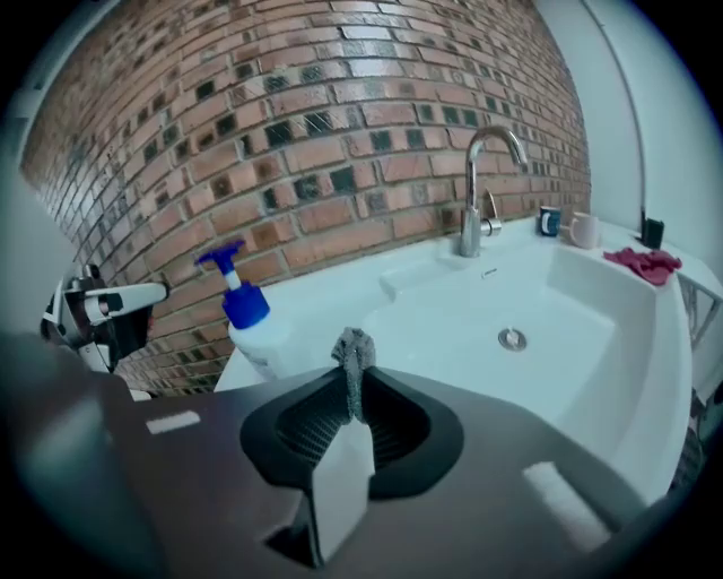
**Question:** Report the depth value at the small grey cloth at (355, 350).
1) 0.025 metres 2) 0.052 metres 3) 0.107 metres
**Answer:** 3

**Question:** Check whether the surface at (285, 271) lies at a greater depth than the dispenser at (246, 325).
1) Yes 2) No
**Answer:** 1

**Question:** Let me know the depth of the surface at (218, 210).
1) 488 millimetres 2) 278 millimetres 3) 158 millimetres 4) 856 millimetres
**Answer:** 2

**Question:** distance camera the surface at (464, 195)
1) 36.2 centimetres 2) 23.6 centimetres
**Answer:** 1

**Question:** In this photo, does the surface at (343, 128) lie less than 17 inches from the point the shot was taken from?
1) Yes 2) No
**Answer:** 1

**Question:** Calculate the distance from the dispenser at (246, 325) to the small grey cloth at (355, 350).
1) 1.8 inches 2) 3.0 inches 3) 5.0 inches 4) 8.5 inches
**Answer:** 2

